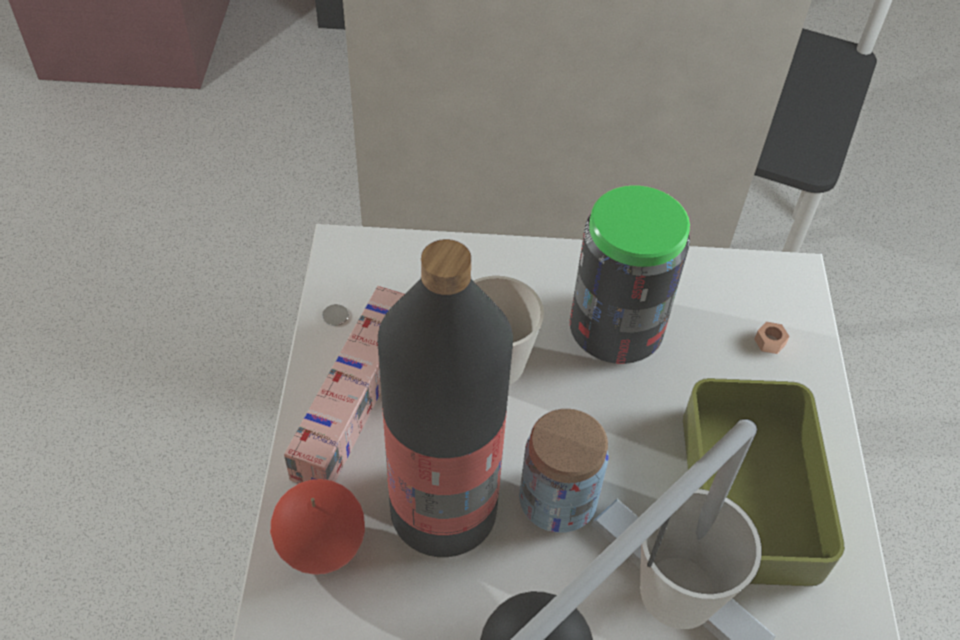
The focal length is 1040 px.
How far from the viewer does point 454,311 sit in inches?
24.55

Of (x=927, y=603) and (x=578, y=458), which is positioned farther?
(x=927, y=603)

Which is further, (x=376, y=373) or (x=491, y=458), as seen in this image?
(x=376, y=373)

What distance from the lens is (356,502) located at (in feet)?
2.630

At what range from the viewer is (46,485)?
1.866m

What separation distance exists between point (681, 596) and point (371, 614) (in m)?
0.250

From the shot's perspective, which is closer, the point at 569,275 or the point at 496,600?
the point at 496,600

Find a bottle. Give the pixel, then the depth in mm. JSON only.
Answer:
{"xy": [444, 404], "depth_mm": 654}

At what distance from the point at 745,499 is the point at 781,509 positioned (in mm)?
30

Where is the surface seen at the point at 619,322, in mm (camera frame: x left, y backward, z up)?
(-120, -898, -2)

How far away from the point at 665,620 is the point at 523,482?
0.156 m

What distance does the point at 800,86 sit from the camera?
1.903 metres

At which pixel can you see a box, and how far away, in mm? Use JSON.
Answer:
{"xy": [342, 400], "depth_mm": 866}

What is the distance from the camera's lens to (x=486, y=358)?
646mm

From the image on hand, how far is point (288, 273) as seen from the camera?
2189 millimetres

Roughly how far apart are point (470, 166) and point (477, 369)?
30.98 inches

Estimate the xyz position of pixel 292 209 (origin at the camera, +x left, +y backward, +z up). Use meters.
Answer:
(0.415, -2.303, 0.245)

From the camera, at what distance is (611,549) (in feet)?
1.914

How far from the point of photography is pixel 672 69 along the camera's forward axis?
1253 millimetres
